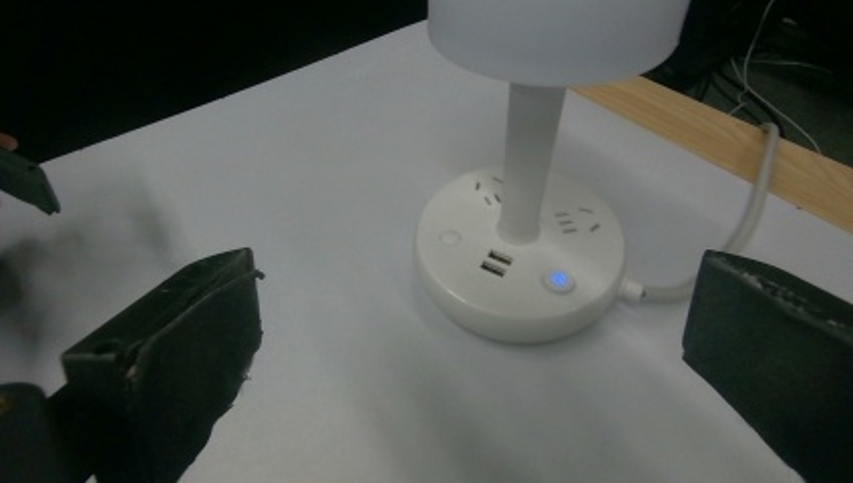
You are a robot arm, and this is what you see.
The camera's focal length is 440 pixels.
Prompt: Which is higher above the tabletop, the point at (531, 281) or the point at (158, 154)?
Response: The point at (531, 281).

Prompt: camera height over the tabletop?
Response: Approx. 216 millimetres.

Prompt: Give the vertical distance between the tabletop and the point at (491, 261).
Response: Approx. 30 millimetres.

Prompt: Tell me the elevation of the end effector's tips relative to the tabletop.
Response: Approx. 126 millimetres.

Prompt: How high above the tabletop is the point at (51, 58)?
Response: Approx. 46 millimetres.

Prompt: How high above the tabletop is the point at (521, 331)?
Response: Approx. 21 millimetres.

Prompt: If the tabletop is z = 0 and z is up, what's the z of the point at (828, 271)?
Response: Approx. 0 millimetres.

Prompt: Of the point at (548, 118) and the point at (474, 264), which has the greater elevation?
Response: The point at (548, 118).

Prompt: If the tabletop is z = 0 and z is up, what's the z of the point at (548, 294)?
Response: Approx. 30 millimetres.

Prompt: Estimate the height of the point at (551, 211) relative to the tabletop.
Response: Approx. 30 millimetres.

